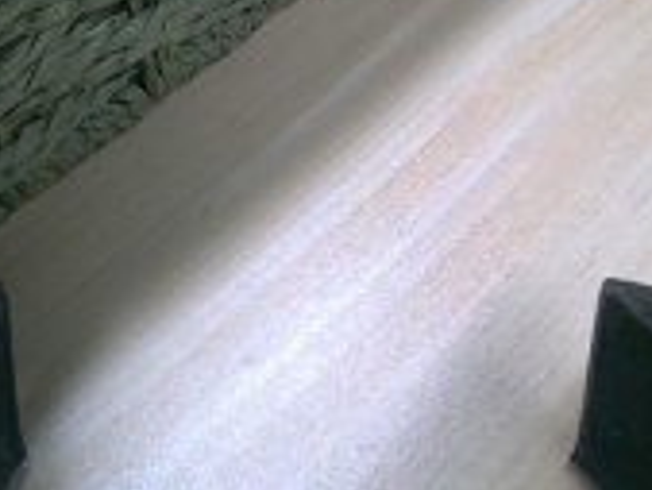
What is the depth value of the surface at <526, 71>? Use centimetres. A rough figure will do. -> Roughly 14 centimetres.
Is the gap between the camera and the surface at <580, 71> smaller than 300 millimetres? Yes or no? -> Yes.
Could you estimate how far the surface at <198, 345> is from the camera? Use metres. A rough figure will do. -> Roughly 0.11 metres.
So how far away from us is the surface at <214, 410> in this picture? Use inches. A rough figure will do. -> Roughly 4 inches.
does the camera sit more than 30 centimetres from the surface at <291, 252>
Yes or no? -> No.
